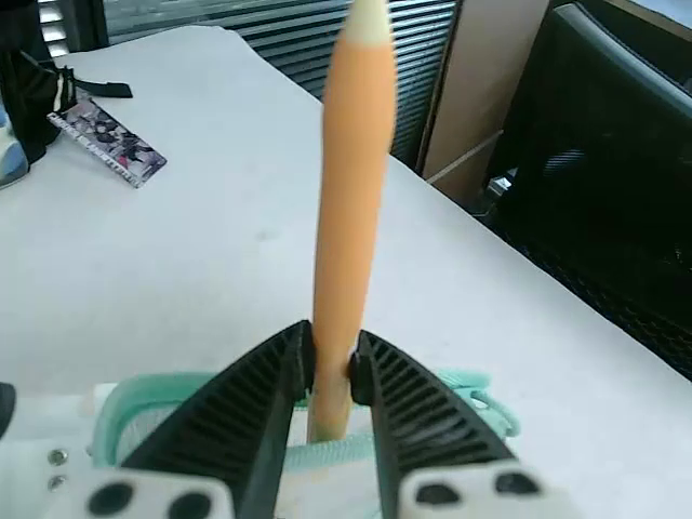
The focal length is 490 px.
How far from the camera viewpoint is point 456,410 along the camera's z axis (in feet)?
0.328

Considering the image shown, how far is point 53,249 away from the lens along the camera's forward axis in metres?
0.408

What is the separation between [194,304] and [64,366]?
0.099 m

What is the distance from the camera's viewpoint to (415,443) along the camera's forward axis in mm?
90

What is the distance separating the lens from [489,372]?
0.414 meters

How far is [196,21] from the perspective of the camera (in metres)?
0.717

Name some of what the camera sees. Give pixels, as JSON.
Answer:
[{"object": "orange pencil", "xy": [350, 194]}]

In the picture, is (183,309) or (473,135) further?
(473,135)

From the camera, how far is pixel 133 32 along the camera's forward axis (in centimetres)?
66.3

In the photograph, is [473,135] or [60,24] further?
[473,135]

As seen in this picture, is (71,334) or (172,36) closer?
(71,334)

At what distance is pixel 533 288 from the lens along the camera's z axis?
0.488 m

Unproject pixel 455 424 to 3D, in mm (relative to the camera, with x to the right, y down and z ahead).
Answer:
(19, 32, 95)

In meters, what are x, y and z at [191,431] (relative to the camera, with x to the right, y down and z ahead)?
(-0.031, 0.032, 0.091)

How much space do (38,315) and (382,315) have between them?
0.885 ft

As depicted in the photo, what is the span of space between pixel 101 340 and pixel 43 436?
75 mm

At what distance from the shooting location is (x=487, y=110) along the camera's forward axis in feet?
4.188

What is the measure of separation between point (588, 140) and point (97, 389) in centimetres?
51.3
